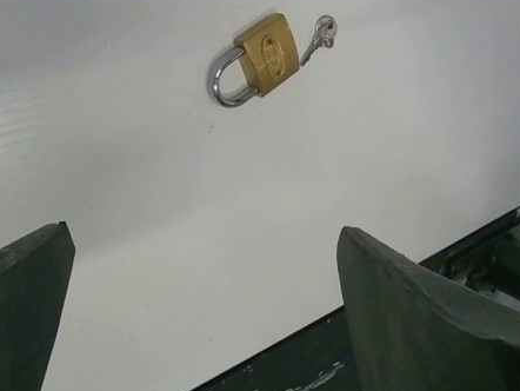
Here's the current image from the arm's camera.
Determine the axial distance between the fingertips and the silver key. 7.3 inches.
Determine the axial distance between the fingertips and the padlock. 5.9 inches.
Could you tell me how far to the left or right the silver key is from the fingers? Right: 2.6 inches.
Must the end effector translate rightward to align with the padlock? Yep.
